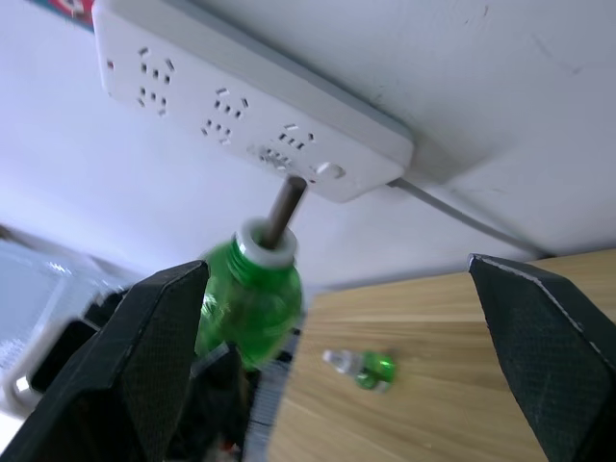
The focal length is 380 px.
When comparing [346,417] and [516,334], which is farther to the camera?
[346,417]

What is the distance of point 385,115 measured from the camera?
0.222 metres

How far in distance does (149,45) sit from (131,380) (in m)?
0.175

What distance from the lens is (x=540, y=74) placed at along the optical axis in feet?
0.589

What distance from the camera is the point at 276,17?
0.196 meters

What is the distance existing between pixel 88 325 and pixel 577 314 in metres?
0.216

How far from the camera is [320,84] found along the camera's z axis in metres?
0.202

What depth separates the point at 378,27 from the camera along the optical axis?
182mm

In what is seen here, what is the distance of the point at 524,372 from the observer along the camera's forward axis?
80mm

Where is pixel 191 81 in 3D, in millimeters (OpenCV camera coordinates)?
(-62, -80, 199)

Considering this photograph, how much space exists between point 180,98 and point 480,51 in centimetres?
15.9

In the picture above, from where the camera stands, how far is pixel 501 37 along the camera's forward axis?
0.548 feet

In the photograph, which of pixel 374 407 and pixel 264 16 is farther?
pixel 374 407

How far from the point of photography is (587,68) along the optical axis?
17.0 centimetres

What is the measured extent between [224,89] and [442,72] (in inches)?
4.53

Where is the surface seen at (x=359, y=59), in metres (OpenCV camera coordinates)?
(0.028, -0.094, 0.204)

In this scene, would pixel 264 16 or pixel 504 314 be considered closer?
pixel 504 314
